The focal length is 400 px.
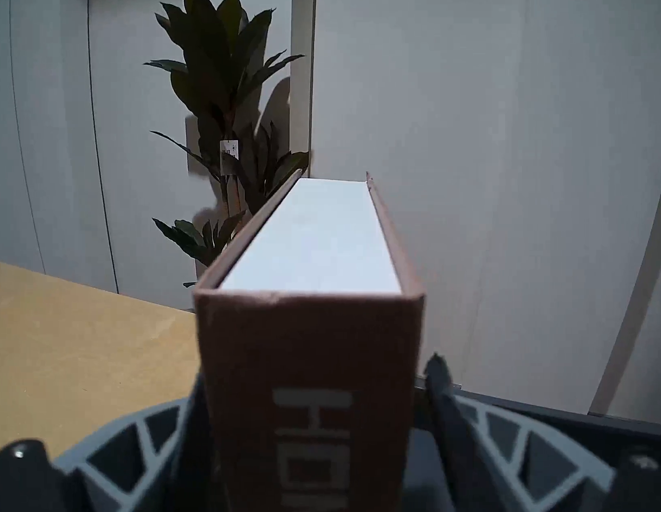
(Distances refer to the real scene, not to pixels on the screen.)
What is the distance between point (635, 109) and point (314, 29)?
1183 mm

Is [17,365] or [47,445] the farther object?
[17,365]

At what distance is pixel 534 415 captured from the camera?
0.342 metres

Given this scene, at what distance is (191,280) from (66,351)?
1.533 metres

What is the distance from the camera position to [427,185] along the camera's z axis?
61.64 inches

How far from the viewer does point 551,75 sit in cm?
114.7

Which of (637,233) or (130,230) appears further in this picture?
(130,230)

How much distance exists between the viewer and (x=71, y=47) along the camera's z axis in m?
1.823

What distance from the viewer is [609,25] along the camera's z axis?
1.041 meters

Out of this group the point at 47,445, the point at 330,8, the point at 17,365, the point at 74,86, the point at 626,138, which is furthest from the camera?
the point at 74,86

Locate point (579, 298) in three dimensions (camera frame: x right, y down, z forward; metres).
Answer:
(0.867, 0.140, 1.296)

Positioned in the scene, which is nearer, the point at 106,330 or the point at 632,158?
the point at 106,330

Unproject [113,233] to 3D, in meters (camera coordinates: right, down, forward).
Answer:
(-1.278, -0.141, 2.247)

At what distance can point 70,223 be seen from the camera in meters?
2.091

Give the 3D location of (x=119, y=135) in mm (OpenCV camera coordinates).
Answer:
(-1111, -647, 2013)

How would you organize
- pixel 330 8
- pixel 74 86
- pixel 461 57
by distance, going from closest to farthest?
1. pixel 461 57
2. pixel 330 8
3. pixel 74 86

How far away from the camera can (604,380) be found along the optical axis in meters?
1.521

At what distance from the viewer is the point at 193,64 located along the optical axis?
121.7 cm

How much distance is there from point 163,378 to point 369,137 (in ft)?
4.234

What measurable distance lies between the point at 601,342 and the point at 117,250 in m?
2.472

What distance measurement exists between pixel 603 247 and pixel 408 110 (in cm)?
85.5

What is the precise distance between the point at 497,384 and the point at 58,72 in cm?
250.6

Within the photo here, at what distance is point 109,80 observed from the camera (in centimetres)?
193.6
